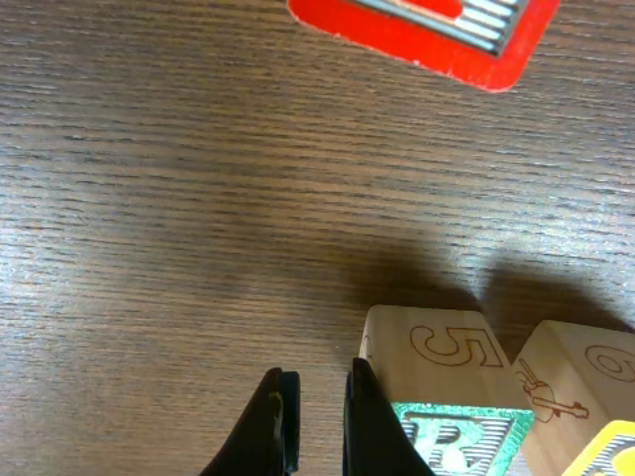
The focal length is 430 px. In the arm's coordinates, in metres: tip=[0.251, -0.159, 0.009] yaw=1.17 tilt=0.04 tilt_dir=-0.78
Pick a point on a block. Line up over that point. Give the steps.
Block: at (627, 422)
Going straight down, the gripper lands at: (304, 328)
Gap right in the image ≈ 0.066 m
Gap up in the image ≈ 0.002 m
Image right, in the arm's axes = (cos(yaw), sin(yaw)) = (cos(1.17), sin(1.17)) = (0.390, 0.921)
Image up, in the arm's axes = (-sin(yaw), cos(yaw)) = (-0.921, 0.390)
Move = gap right × image right + gap up × image up = 0.066 × (0.390, 0.921) + 0.002 × (-0.921, 0.390) = (0.024, 0.062) m
New position = tip + move = (0.251, -0.159) + (0.024, 0.062) = (0.275, -0.097) m
Distance to move = √(0.024² + 0.062²) = 0.066 m
Lined up before the move (within 0.02 m)? 0.066 ≥ 0.02, so no
